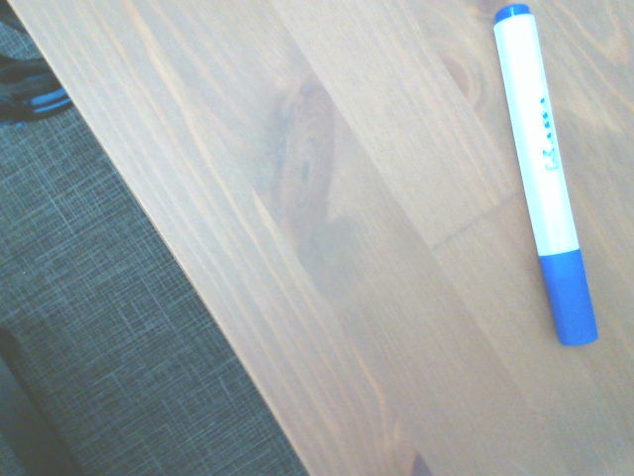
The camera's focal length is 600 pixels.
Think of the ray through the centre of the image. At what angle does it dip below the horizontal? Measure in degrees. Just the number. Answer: 88
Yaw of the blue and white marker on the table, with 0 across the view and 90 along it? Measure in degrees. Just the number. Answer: 80
